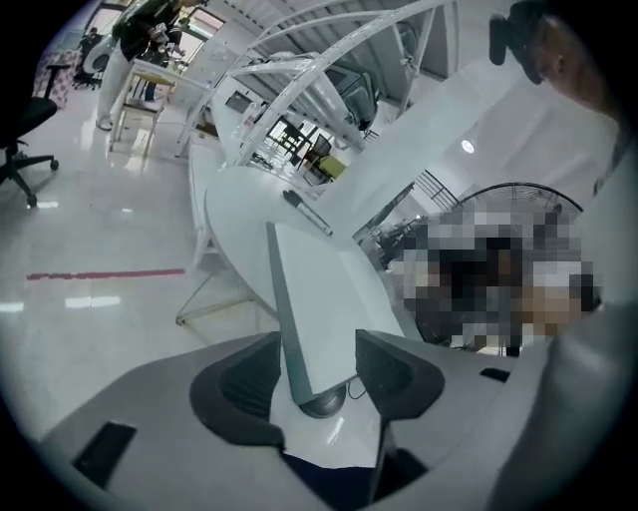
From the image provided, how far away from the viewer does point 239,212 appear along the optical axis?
18.5 cm

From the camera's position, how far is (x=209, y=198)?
0.158 metres

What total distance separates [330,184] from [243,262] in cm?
74.1

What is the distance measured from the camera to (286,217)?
0.276m

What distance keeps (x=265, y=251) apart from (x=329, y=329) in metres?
0.116

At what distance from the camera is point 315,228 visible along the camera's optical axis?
0.346 m

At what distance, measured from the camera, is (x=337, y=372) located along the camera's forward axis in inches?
4.79

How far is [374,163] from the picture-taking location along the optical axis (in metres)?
0.636

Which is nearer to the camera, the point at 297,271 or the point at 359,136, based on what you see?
the point at 297,271

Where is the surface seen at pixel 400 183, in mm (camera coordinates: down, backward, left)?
(-387, -698, -429)

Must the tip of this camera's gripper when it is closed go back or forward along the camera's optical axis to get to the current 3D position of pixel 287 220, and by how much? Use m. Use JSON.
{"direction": "forward", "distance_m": 0.161}

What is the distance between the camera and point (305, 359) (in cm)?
11.3

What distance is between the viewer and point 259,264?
0.152 m

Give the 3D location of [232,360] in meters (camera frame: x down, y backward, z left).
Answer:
(0.045, -0.051, 0.037)

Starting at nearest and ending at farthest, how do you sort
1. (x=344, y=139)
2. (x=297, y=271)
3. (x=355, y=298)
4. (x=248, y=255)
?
(x=248, y=255), (x=297, y=271), (x=355, y=298), (x=344, y=139)

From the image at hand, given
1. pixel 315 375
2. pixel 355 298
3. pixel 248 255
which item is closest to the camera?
pixel 315 375

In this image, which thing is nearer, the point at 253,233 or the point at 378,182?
the point at 253,233

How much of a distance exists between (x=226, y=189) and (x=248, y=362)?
0.762 feet

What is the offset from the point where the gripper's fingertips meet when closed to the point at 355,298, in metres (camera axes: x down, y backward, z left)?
(0.018, -0.132, -0.052)

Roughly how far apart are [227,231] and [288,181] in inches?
25.45

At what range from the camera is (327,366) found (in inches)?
4.74

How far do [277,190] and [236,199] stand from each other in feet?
0.523

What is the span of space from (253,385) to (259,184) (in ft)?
1.087

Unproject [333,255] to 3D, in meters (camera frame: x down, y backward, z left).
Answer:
(0.000, -0.293, -0.028)

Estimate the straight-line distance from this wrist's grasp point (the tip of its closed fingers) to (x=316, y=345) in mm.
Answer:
39

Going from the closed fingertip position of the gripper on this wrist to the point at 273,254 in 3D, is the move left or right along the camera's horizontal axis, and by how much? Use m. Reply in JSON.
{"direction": "left", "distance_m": 0.063}

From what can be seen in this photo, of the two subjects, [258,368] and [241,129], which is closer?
[258,368]
